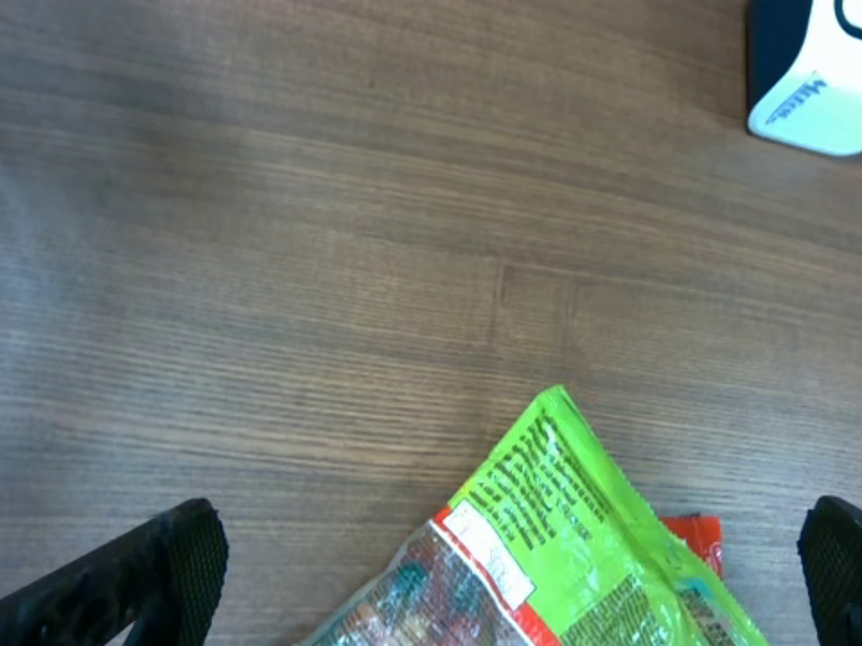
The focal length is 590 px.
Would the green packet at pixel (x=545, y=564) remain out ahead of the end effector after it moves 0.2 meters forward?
no
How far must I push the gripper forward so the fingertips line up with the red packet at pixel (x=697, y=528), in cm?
approximately 13 centimeters
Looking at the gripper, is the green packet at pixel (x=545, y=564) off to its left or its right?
right
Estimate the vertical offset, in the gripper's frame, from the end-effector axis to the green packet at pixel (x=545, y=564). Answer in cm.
down 11 centimeters
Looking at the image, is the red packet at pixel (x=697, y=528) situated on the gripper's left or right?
right
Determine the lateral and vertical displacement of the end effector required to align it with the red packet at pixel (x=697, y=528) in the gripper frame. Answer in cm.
right 8 centimeters; down 13 centimeters
